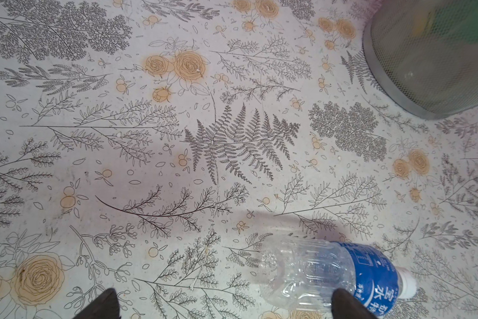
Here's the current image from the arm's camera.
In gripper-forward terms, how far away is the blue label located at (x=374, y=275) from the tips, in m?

~0.073m

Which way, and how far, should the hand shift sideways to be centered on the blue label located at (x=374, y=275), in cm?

right 13.0cm

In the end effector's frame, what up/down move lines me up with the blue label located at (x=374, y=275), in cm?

down 7.6cm

